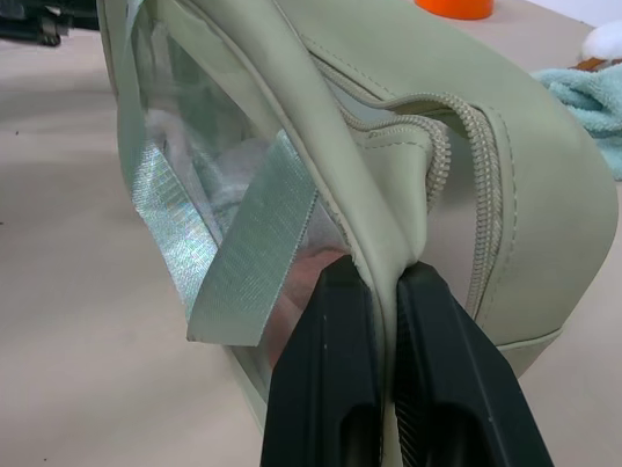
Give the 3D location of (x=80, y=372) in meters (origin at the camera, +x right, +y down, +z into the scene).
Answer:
(-0.107, 0.065, 0.218)

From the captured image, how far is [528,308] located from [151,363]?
17.8 cm

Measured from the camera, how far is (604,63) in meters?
0.465

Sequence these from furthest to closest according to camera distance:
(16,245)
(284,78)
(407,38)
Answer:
(16,245), (407,38), (284,78)

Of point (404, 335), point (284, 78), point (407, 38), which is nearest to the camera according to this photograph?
point (404, 335)

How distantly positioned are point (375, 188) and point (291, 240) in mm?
25

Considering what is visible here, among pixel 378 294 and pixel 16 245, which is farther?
pixel 16 245

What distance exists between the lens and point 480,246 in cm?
9.5

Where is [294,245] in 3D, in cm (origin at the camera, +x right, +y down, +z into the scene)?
(-0.3, 0.2, 10.1)

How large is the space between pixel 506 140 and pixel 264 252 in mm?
58

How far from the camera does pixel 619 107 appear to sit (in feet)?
1.104

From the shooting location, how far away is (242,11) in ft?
0.325

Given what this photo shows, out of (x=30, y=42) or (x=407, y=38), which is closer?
(x=407, y=38)

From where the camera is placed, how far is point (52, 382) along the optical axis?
0.214m

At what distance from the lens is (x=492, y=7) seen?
63.0cm

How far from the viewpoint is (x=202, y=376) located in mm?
221

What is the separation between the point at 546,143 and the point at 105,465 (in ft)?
0.657

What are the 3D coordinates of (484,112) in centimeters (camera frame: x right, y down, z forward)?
(3.7, -2.5, 9.4)

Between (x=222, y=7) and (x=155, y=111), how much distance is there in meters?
0.107

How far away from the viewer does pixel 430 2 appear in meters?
0.594

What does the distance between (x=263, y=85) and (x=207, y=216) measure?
0.328 ft

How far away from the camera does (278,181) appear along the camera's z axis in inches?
3.73

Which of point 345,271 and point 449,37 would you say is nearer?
point 345,271
